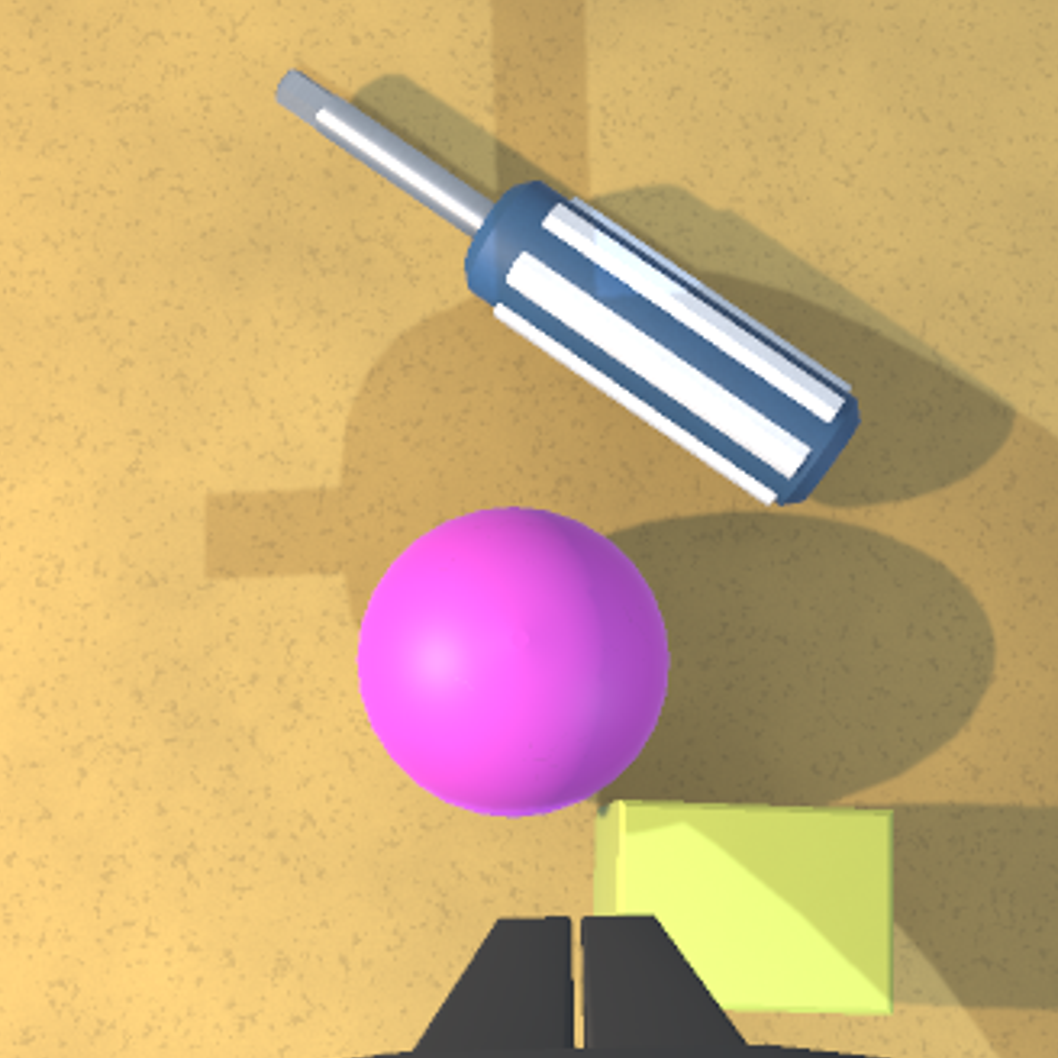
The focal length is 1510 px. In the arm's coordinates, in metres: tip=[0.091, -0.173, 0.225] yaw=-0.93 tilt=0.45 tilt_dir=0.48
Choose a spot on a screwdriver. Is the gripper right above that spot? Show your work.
Screwdriver: pixel (620, 314)
Going straight down, the gripper lands at: (520, 921)
Gap right in the image ≈ 0.019 m
Gap up in the image ≈ 0.111 m
Image right, in the arm's axes = (cos(yaw), sin(yaw)) = (cos(-0.93), sin(-0.93)) = (0.598, -0.802)
Image up, in the arm's axes = (-sin(yaw), cos(yaw)) = (0.802, 0.598)
Move = gap right × image right + gap up × image up = 0.019 × (0.598, -0.802) + 0.111 × (0.802, 0.598) = (0.100, 0.051) m
Goal = tip + move = (0.091, -0.173) + (0.100, 0.051) = (0.191, -0.122) m
Length of the move = √(0.100² + 0.051²) = 0.112 m
Lined up (within 0.02 m)? 0.112 ≥ 0.02, so no
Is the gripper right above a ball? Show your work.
Ball: pixel (514, 662)
Going straight down, the gripper lands at: (520, 921)
Gap right in the image ≈ -0.003 m
Gap up in the image ≈ 0.042 m
Image right, in the arm's axes = (cos(yaw), sin(yaw)) = (cos(-0.93), sin(-0.93)) = (0.598, -0.802)
Image up, in the arm's axes = (-sin(yaw), cos(yaw)) = (0.802, 0.598)
Move = gap right × image right + gap up × image up = -0.003 × (0.598, -0.802) + 0.042 × (0.802, 0.598) = (0.032, 0.028) m
Goal = tip + move = (0.091, -0.173) + (0.032, 0.028) = (0.123, -0.145) m
Length of the move = √(0.032² + 0.028²) = 0.043 m
Lined up (within 0.02 m)? 0.043 ≥ 0.02, so no
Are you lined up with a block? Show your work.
Block: pixel (759, 898)
Going straight down, the gripper lands at: (520, 921)
Gap right in the image ≈ 0.037 m
Gap up in the image ≈ 0.005 m
Image right, in the arm's axes = (cos(yaw), sin(yaw)) = (cos(-0.93), sin(-0.93)) = (0.598, -0.802)
Image up, in the arm's axes = (-sin(yaw), cos(yaw)) = (0.802, 0.598)
Move = gap right × image right + gap up × image up = 0.037 × (0.598, -0.802) + 0.005 × (0.802, 0.598) = (0.026, -0.027) m
Goal = tip + move = (0.091, -0.173) + (0.026, -0.027) = (0.117, -0.200) m
Length of the move = √(0.026² + (-0.027)²) = 0.037 m
Lined up (within 0.02 m)? 0.037 ≥ 0.02, so no
